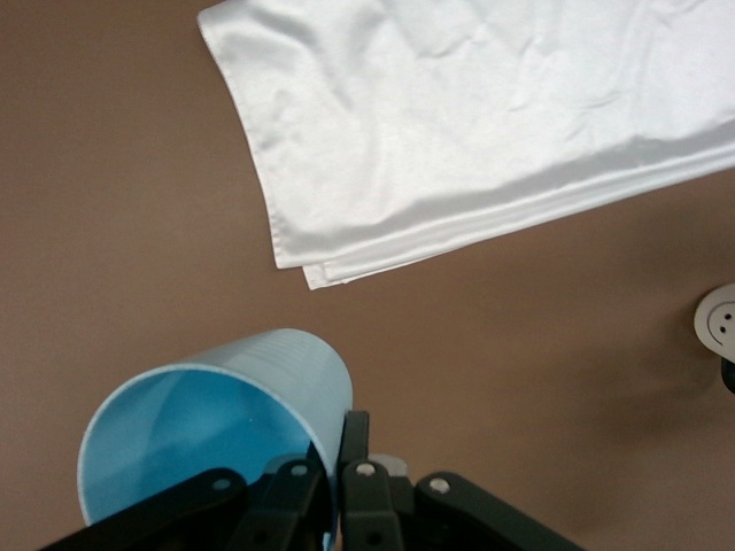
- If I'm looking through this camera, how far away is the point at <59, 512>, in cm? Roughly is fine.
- Around 69 cm.
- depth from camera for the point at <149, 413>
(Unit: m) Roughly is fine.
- 0.15 m from the camera.
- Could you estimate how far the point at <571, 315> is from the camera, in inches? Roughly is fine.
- Around 21 in.
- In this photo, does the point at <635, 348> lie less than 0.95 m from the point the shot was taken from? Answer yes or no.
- yes
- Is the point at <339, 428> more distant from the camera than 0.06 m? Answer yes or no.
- yes
